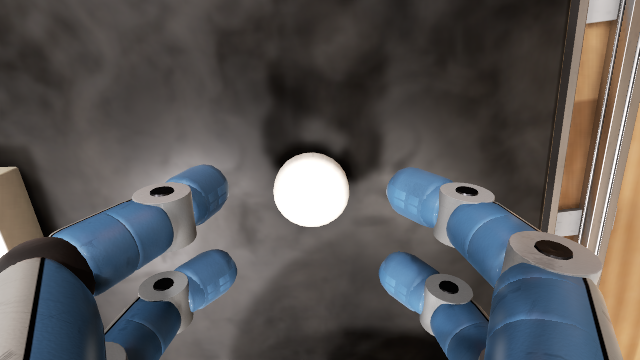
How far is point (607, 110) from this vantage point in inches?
23.67

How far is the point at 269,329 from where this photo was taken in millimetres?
228

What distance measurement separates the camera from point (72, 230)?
0.079m

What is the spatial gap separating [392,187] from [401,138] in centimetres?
6.5

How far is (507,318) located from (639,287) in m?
1.031

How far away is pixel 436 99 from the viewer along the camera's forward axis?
0.173 m

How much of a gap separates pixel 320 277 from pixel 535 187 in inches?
5.33

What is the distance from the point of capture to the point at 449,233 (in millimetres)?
101

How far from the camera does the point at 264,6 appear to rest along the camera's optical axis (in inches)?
6.15

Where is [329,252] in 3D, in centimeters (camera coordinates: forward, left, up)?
(20.6, -0.6, -4.4)

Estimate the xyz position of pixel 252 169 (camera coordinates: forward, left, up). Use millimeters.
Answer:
(186, 37, 6)

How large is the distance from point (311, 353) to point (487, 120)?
0.615 feet

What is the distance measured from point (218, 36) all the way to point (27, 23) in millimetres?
88

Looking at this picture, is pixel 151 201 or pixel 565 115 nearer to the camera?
pixel 151 201

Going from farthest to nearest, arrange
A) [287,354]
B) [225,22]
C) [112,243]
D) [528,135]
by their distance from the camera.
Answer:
[287,354], [528,135], [225,22], [112,243]

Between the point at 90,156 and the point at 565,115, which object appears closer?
the point at 90,156

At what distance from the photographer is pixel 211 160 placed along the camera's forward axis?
7.22 inches

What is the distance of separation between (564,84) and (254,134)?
62.4 centimetres

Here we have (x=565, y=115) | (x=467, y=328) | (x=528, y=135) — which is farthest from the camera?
(x=565, y=115)

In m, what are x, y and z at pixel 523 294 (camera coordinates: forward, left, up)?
(0.063, -0.037, -0.021)

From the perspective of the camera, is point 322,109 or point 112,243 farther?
point 322,109

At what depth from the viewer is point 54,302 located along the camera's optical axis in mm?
57

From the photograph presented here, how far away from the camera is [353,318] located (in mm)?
225
